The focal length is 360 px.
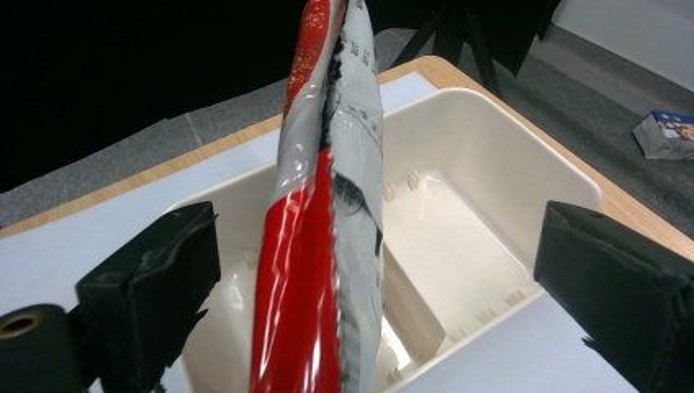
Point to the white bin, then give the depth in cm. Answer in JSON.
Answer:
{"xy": [506, 148], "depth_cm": 24.9}

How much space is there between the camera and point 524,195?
0.816ft

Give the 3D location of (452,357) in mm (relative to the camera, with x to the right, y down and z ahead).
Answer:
(70, 107, 235)

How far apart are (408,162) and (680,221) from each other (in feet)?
3.875

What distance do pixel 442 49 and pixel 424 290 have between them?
132.8 centimetres

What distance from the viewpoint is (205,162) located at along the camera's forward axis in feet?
1.173

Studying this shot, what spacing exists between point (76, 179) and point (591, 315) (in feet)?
4.737

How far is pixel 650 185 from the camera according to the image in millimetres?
1107

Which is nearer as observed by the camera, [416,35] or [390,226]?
[390,226]

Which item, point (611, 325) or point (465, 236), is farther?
point (465, 236)

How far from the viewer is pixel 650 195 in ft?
3.564

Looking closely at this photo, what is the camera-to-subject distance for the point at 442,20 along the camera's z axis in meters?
1.289

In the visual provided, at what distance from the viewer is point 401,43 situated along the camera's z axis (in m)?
1.550

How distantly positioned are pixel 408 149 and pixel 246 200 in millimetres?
133

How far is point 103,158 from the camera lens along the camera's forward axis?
121.1 centimetres

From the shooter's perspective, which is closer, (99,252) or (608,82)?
(99,252)

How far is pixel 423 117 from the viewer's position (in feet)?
0.868

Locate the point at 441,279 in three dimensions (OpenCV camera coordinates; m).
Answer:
(0.071, 0.063, 0.268)

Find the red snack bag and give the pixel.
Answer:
(328,213)
